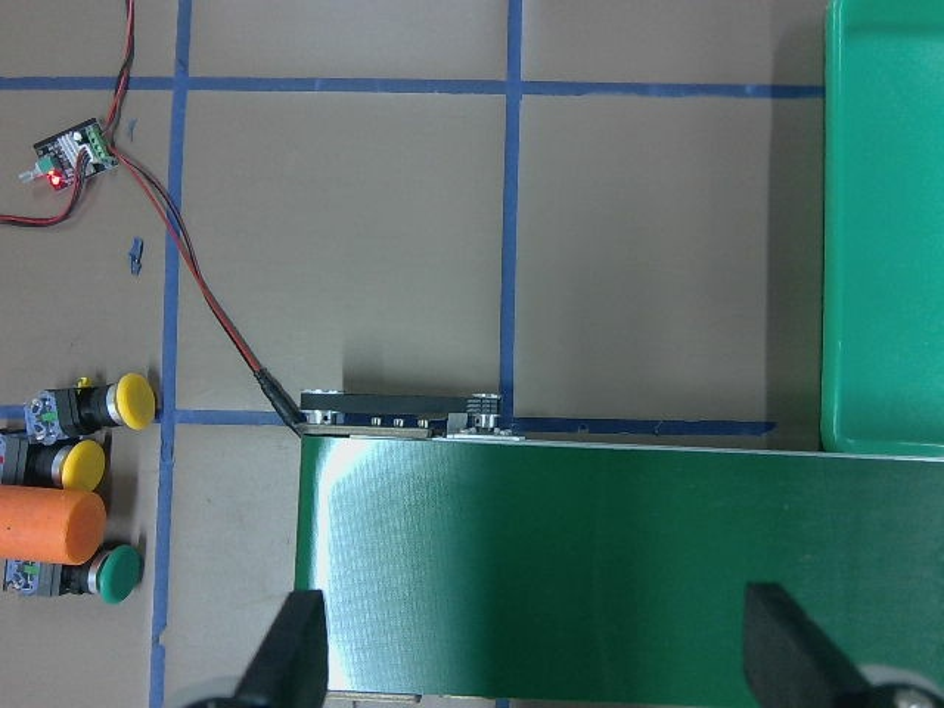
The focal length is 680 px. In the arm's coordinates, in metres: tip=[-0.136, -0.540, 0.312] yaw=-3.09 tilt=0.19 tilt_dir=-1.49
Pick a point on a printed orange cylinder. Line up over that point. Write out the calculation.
Printed orange cylinder: pixel (47, 524)
Where the gripper would land: (504, 486)
Error right in the image ≈ -0.281 m
Error up in the image ≈ -0.021 m
Image right, in the arm's axes = (cos(yaw), sin(yaw)) = (cos(-3.09), sin(-3.09)) = (-0.999, -0.052)
Image up, in the arm's axes = (-sin(yaw), cos(yaw)) = (0.052, -0.999)
Move = error right × image right + error up × image up = -0.281 × (-0.999, -0.052) + (-0.021) × (0.052, -0.999) = (0.280, 0.036) m
New position = tip + move = (-0.136, -0.540) + (0.280, 0.036) = (0.144, -0.504) m
Distance to move = √(0.280² + 0.036²) = 0.282 m
Lined up before the move (within 0.02 m)? 0.282 ≥ 0.02, so no
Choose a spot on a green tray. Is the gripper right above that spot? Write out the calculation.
Green tray: pixel (882, 317)
Where the gripper would land: (504, 486)
Error right in the image ≈ 0.268 m
Error up in the image ≈ 0.105 m
Image right, in the arm's axes = (cos(yaw), sin(yaw)) = (cos(-3.09), sin(-3.09)) = (-0.999, -0.052)
Image up, in the arm's axes = (-sin(yaw), cos(yaw)) = (0.052, -0.999)
Move = error right × image right + error up × image up = 0.268 × (-0.999, -0.052) + 0.105 × (0.052, -0.999) = (-0.262, -0.119) m
New position = tip + move = (-0.136, -0.540) + (-0.262, -0.119) = (-0.398, -0.659) m
Distance to move = √((-0.262)² + (-0.119)²) = 0.288 m
Lined up (within 0.02 m)? 0.288 ≥ 0.02, so no
